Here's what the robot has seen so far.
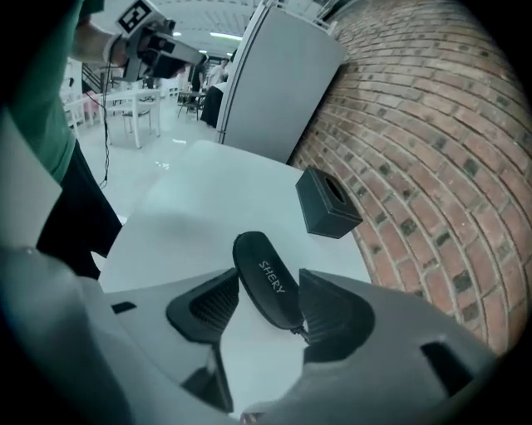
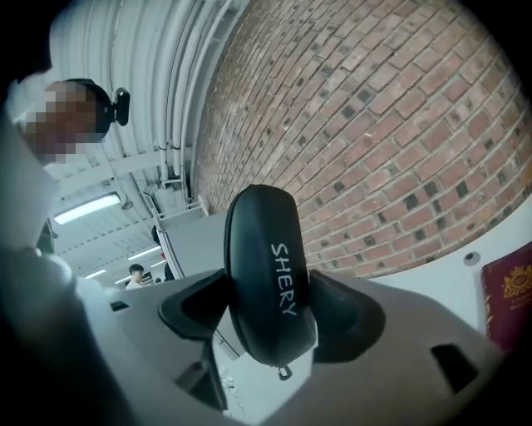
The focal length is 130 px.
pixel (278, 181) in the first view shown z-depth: 41.7 cm
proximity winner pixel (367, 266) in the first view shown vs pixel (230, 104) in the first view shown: pixel (367, 266) in the first view shown
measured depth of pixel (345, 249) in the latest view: 46.9 cm
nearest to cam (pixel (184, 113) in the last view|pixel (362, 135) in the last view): pixel (362, 135) in the last view
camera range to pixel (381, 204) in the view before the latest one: 31.3 cm
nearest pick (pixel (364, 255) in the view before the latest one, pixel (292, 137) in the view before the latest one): pixel (364, 255) in the view before the latest one
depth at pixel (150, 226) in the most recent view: 253.8 cm
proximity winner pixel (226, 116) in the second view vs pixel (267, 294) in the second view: pixel (267, 294) in the second view
